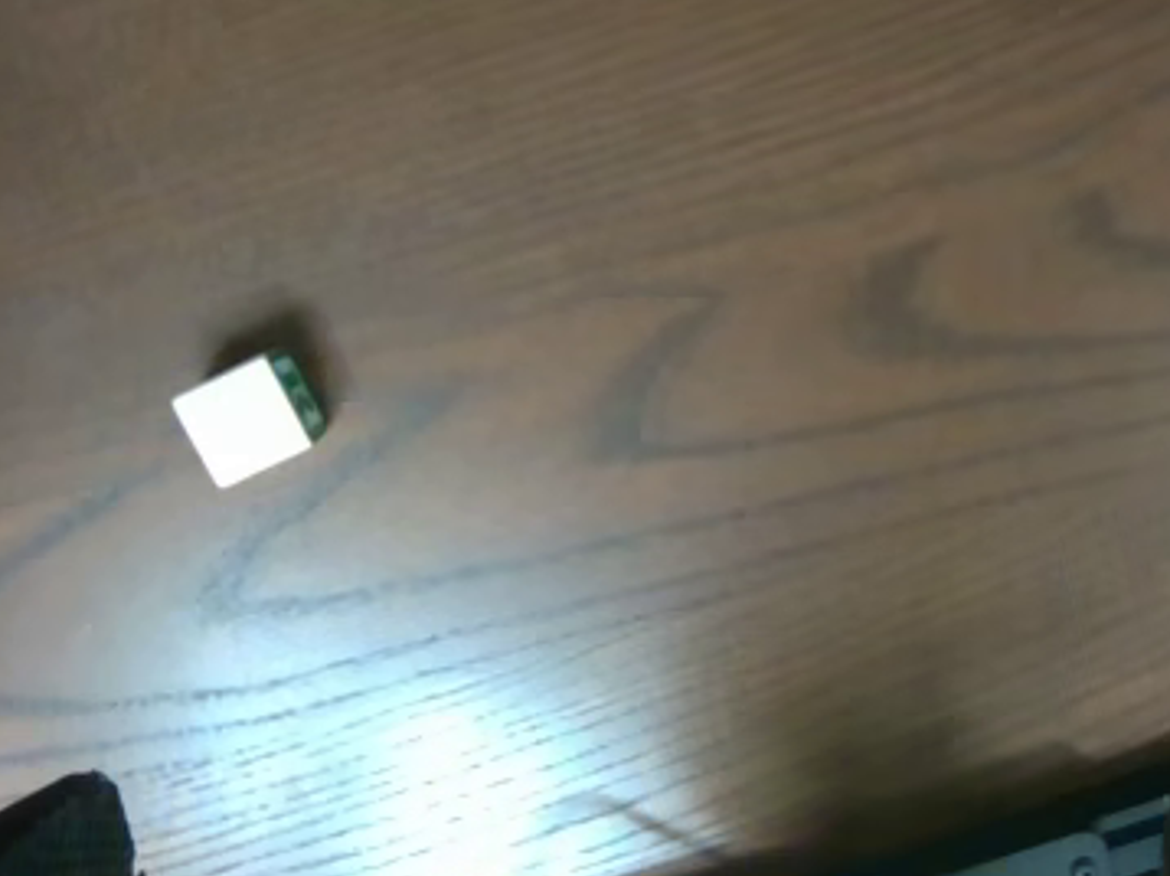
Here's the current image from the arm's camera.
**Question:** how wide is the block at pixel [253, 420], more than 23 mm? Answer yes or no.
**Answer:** Yes

